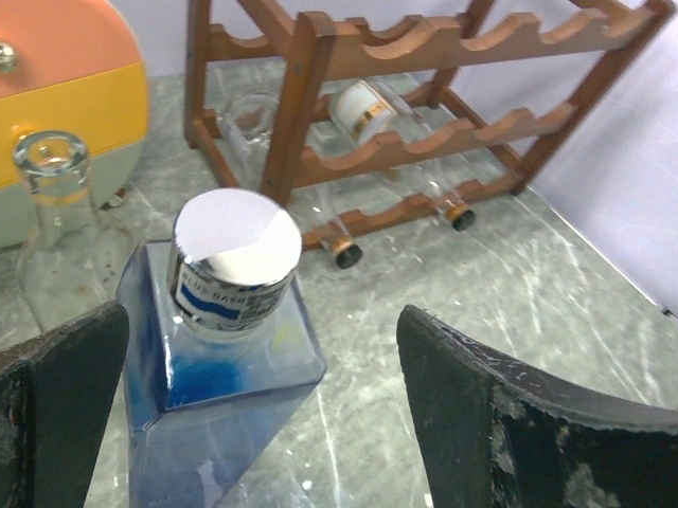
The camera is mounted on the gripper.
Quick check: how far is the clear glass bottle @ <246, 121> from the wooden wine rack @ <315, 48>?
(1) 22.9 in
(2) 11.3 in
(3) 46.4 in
2
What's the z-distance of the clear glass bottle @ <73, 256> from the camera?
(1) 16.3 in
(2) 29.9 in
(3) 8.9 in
3
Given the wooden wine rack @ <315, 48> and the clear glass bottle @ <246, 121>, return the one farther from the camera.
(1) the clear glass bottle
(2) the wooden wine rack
1
